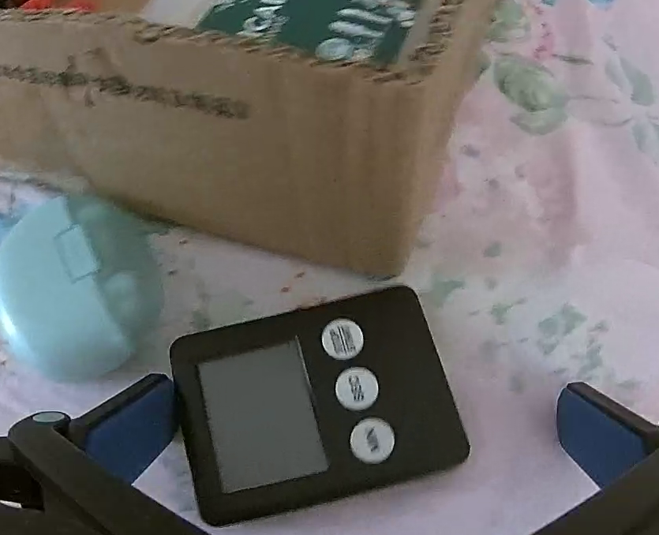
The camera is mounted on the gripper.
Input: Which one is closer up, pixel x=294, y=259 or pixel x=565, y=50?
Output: pixel x=294, y=259
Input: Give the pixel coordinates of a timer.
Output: x=310, y=402
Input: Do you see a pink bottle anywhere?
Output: no
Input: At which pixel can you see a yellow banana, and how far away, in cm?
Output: not in this picture
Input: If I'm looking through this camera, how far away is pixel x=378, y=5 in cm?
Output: 14.4 centimetres
